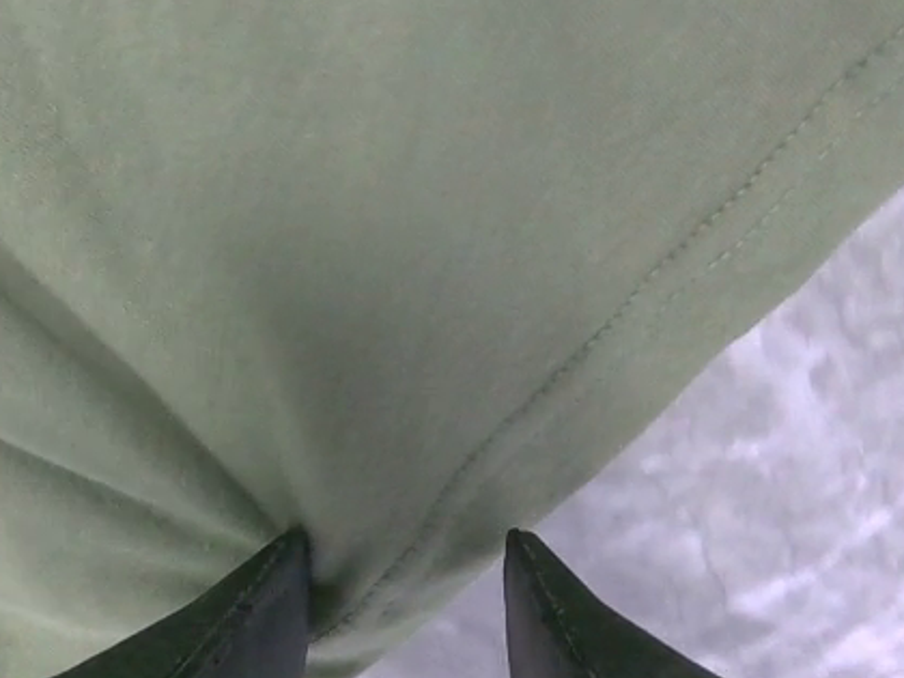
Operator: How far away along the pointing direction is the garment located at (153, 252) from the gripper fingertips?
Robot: 1.0 centimetres
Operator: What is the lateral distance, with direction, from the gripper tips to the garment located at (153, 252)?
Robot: 3.2 centimetres to the left
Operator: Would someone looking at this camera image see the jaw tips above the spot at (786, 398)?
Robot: no
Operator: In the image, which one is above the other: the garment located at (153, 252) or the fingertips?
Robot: the garment located at (153, 252)
